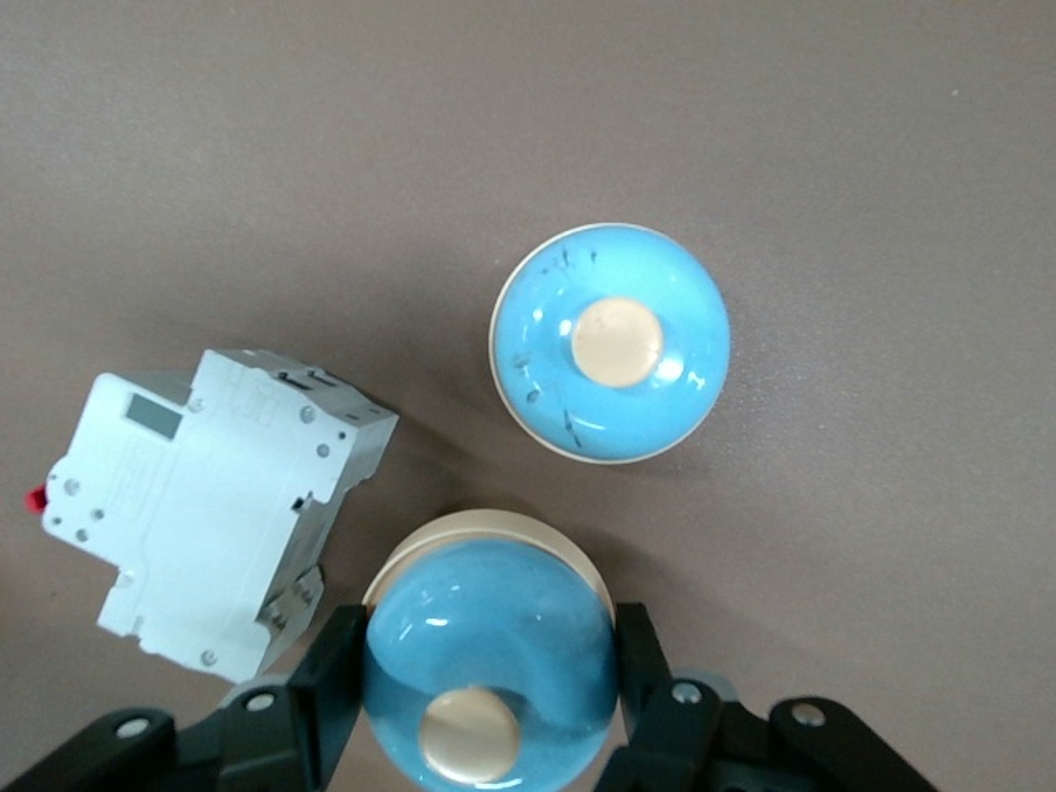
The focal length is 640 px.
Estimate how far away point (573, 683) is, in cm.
13.1
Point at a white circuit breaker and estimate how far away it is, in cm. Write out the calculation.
Location: (207, 482)
Edge pixels: (72, 441), (321, 547)
Apparent size = sqrt((321 - 72)^2 + (547 - 441)^2) = 271 px
Real size ≈ 6.7 cm
Distance = focal length * real size / apparent size = 640 * 6.7 / 271 = 15.8 cm
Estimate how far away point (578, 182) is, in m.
0.179
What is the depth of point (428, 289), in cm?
18.4
